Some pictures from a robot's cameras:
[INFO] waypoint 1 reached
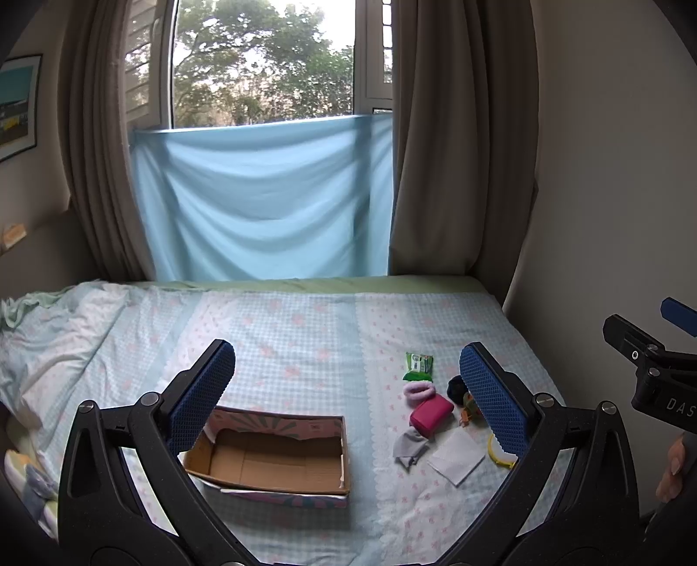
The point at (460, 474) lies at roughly 420 mm from the camera.
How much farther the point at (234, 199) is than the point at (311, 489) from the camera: 677 mm.
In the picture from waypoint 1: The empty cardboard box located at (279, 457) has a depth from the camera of 470 mm.
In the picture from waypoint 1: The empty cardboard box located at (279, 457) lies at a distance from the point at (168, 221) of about 1198 mm.
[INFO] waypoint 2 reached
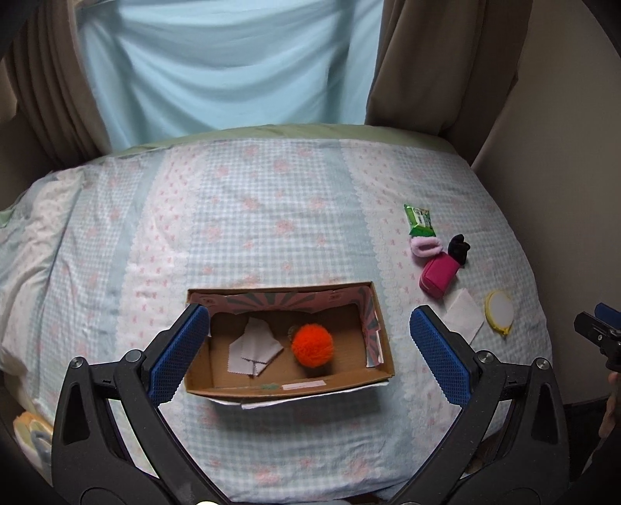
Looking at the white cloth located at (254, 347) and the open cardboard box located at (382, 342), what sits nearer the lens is the open cardboard box.
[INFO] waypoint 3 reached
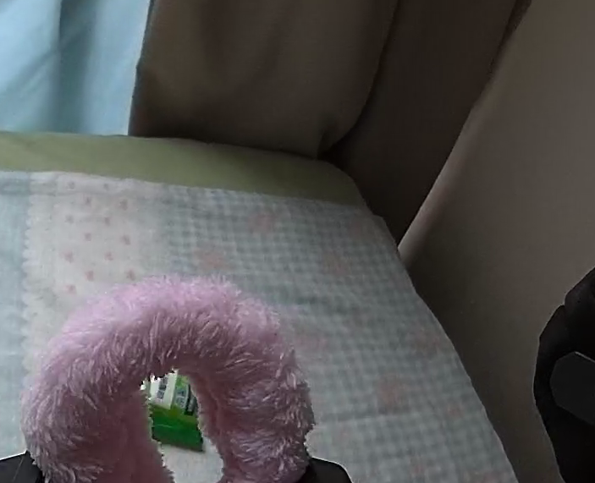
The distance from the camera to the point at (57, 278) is 560 mm.
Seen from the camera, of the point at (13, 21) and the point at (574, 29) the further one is the point at (13, 21).
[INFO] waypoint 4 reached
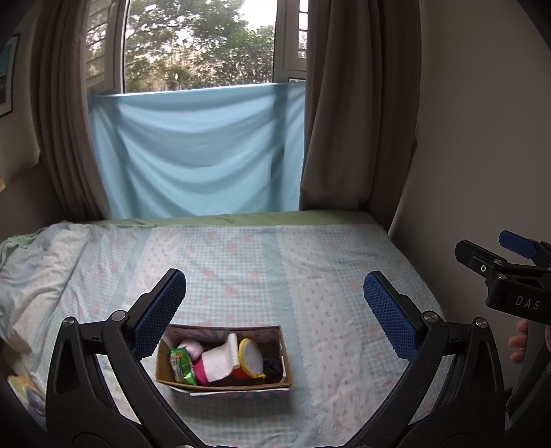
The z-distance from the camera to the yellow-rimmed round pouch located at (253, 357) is 453 mm.
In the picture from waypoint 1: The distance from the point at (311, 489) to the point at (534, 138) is 1270 mm.
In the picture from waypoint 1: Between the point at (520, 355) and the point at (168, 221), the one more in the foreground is the point at (520, 355).
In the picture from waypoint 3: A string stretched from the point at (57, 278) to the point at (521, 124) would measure 724 mm.
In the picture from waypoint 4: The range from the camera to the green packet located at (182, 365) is 391 mm.
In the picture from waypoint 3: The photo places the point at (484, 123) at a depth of 859 mm.
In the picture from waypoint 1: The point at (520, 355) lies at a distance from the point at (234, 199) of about 1272 mm.
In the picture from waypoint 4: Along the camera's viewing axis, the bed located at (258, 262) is 811 mm out.
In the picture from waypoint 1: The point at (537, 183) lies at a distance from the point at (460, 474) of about 1004 mm.
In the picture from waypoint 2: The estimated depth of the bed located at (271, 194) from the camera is 616 mm.
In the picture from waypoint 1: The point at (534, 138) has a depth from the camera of 744 mm.
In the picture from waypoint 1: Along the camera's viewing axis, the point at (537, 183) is 816 mm out.
